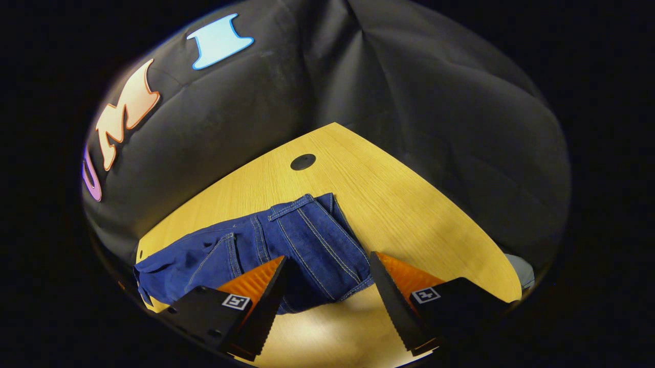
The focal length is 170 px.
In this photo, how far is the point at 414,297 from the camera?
0.061 metres

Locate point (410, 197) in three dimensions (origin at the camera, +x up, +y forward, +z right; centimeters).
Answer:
(-1.4, 20.7, 11.4)

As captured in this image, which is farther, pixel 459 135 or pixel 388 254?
pixel 459 135

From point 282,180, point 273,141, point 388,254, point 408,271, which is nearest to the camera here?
point 408,271

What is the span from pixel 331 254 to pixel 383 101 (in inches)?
23.88

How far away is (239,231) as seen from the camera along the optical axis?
0.692 feet

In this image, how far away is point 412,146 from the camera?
1.909 feet

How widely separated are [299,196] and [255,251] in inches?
4.84

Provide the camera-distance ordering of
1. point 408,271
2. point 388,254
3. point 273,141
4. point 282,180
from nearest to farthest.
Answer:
1. point 408,271
2. point 388,254
3. point 282,180
4. point 273,141

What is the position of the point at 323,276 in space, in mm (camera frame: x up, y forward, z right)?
(-99, 140, -5)

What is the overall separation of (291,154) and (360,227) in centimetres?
27.8

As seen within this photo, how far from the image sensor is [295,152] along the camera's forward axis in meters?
0.393

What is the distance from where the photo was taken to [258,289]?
0.272 ft

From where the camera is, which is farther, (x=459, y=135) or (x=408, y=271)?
(x=459, y=135)

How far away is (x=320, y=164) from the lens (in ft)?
1.058

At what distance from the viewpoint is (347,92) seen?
461 millimetres

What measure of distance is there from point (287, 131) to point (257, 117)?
107mm

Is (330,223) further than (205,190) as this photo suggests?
No

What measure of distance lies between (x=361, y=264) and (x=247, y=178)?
0.336 meters

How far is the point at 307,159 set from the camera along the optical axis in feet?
1.139

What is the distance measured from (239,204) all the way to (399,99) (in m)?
0.626

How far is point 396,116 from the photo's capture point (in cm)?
54.3

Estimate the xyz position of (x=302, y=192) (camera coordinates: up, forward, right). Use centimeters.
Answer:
(-0.9, 26.9, -4.2)
